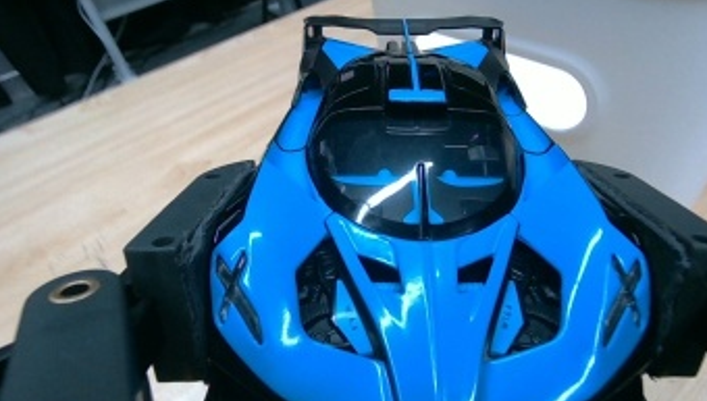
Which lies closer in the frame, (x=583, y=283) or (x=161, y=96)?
(x=583, y=283)

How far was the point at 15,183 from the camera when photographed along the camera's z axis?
360 mm

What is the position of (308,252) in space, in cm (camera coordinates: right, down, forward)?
(-0.7, 0.9, 7.6)

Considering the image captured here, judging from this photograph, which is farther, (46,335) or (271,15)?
(271,15)

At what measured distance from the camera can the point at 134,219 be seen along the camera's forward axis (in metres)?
0.310

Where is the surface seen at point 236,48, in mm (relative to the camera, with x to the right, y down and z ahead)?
(-121, -157, 479)

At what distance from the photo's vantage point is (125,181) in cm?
34.1

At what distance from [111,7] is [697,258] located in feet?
6.281

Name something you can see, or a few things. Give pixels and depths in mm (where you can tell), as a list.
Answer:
- car (419, 271): 72 mm
- bin (674, 52)

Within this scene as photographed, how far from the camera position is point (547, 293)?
71 mm

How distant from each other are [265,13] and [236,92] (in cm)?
175.4

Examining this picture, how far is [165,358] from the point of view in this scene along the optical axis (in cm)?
8.0

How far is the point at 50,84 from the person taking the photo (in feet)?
5.820

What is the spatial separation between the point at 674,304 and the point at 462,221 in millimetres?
38

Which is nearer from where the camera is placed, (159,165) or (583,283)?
(583,283)

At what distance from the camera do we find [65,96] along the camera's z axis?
5.844ft

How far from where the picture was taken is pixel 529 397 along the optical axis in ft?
0.196

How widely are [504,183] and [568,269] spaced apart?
0.74 inches
